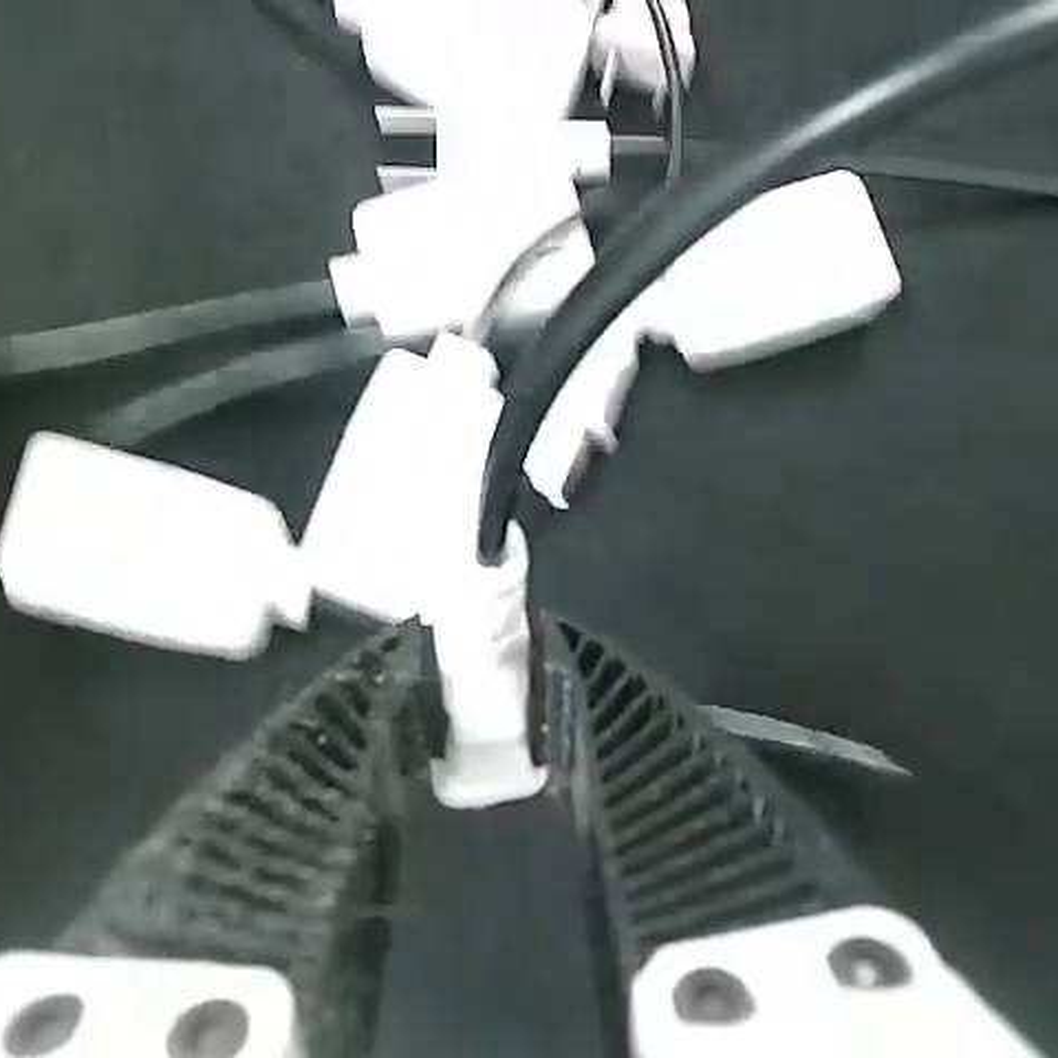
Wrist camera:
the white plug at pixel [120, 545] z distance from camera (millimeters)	197
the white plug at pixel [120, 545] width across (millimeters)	34
